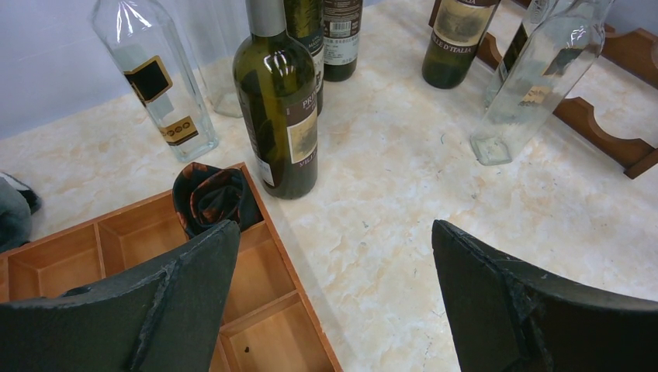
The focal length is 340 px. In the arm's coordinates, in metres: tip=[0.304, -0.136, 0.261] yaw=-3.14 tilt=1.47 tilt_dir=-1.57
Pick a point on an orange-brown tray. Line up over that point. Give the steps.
Orange-brown tray: pixel (256, 287)
Going straight down, the gripper lands at: (338, 336)
Error right in the picture ~ -0.091 m
Error up in the picture ~ 0.050 m
Picture right, in the arm's axes = (cos(yaw), sin(yaw)) = (cos(-3.14), sin(-3.14)) = (-1.000, -0.002)
Picture up, in the arm's axes = (-sin(yaw), cos(yaw)) = (0.002, -1.000)
Move = error right * picture right + error up * picture up = -0.091 * (-1.000, -0.002) + 0.050 * (0.002, -1.000) = (0.091, -0.050) m
New position = tip + move = (0.304, -0.136) + (0.091, -0.050) = (0.395, -0.186) m
Length of the move = sqrt(0.091**2 + (-0.050)**2) = 0.104 m
Lined up already (within 0.02 m)? 0.104 >= 0.02, so no
